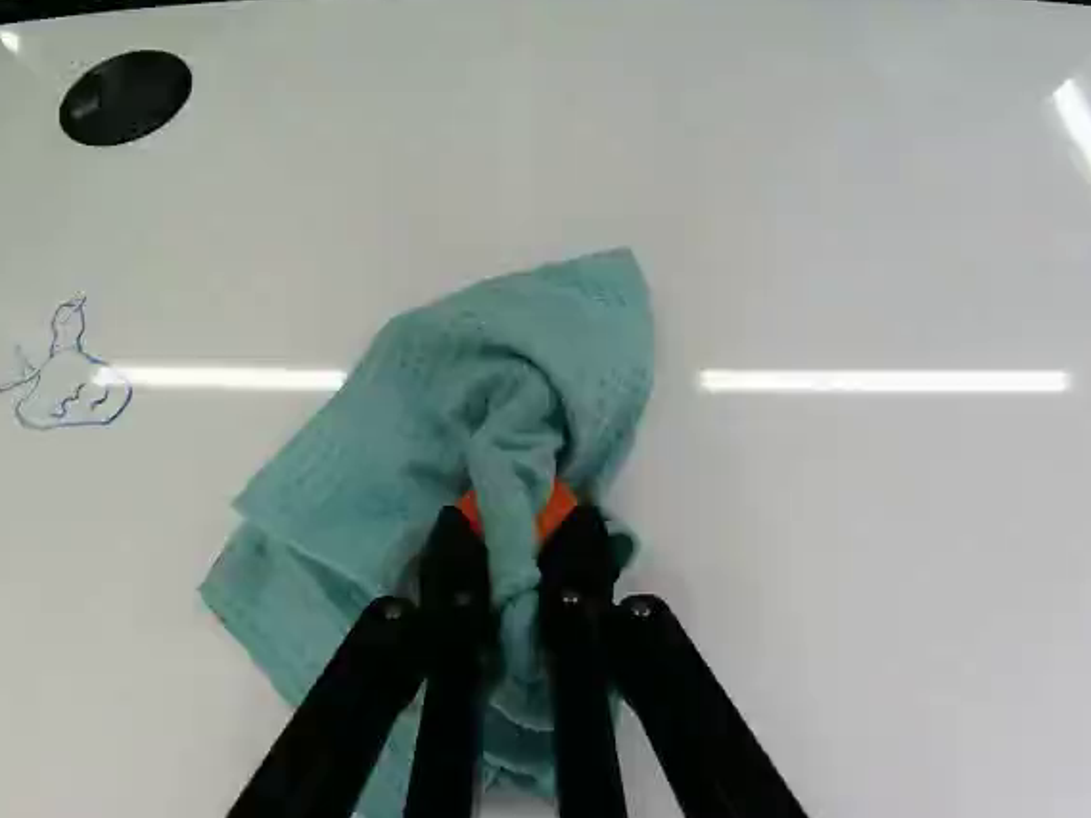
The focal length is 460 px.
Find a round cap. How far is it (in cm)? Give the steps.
Location: (125, 98)
Edges: (58, 120), (191, 76)
Span in pixels = √((191 − 58)² + (120 − 76)²) = 140 px
True span ≈ 9.2 cm
Distance = focal length × true span / span in pixels = 460 × 9.2 / 140 = 30.2 cm
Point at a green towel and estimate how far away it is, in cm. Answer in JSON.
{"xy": [405, 437], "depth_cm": 18.8}
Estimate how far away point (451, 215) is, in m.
0.262
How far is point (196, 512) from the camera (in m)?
0.209
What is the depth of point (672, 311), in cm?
24.0
